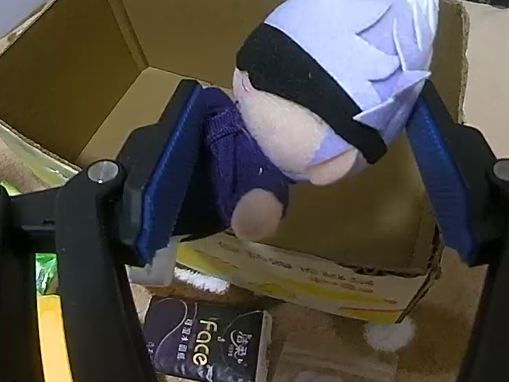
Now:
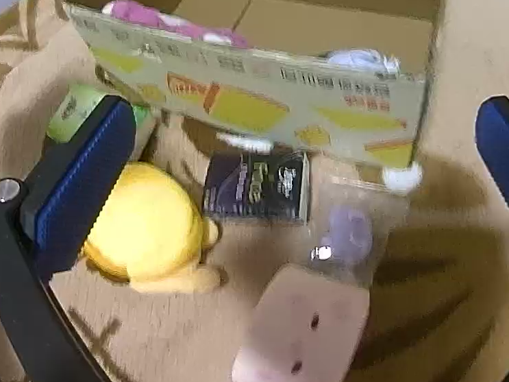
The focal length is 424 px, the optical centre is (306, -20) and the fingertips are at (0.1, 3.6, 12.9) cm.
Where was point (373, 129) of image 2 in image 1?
[350, 300]
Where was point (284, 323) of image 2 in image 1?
out of view
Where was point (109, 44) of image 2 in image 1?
[25, 155]
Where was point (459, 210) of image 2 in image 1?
[455, 369]
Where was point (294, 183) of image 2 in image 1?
[249, 348]
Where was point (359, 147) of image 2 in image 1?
[332, 307]
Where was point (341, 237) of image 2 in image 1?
out of view
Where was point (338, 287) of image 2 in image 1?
out of view
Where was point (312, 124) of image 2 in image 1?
[271, 283]
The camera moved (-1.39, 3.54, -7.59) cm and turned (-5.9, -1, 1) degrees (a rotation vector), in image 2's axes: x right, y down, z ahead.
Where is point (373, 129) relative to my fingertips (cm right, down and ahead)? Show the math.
In image 1: (350, 300)
Lens distortion: too large to triangulate
Depth by eye: about 23.2 cm
Right of the camera: about 3.9 cm
Down from the camera: about 8.7 cm
Offset = (right, down, depth) - fingertips = (3.9, 8.7, 23.2) - (0.1, 3.6, 12.9) = (3.8, 5.1, 10.3) cm
If I closed now, would that point be between the fingertips? no
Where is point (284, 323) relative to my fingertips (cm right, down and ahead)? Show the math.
In image 1: out of view, so can't triangulate
Depth by eye: about 15.2 cm
Right of the camera: about -1.0 cm
Down from the camera: about 16.3 cm
Offset = (right, down, depth) - fingertips = (-1.0, 16.3, 15.2) - (0.1, 3.6, 12.9) = (-1.1, 12.7, 2.3) cm
If I closed now, would that point be between the fingertips? no
